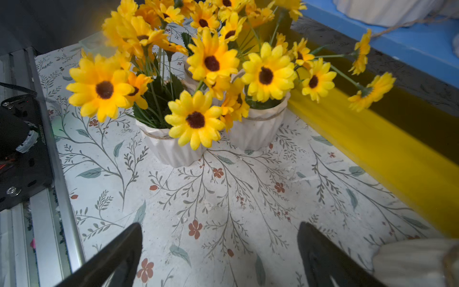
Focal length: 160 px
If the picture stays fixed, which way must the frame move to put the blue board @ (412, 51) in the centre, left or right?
Right

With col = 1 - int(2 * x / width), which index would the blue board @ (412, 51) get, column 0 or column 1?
Column 0

